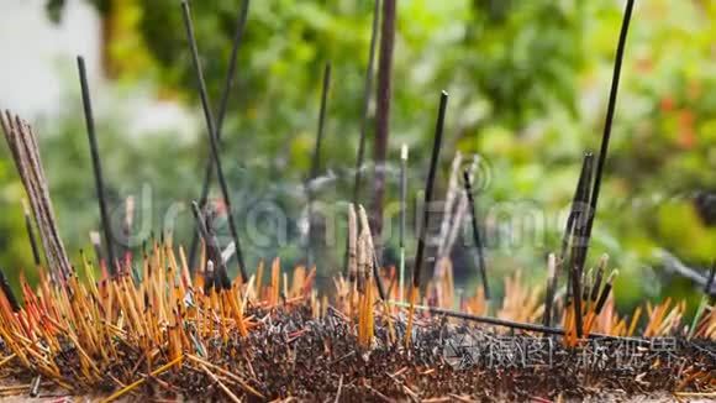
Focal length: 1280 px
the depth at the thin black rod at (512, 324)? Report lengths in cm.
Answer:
Maybe 63.3 centimeters.
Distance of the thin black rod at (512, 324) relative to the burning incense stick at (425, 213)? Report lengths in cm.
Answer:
They're about 8.5 centimeters apart.
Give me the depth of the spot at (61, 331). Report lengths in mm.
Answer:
About 654 millimeters.
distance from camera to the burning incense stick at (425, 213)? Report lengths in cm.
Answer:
Estimated at 68.5 centimeters.
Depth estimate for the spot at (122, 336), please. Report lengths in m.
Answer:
Estimated at 0.643 meters.
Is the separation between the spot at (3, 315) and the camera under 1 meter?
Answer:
Yes.
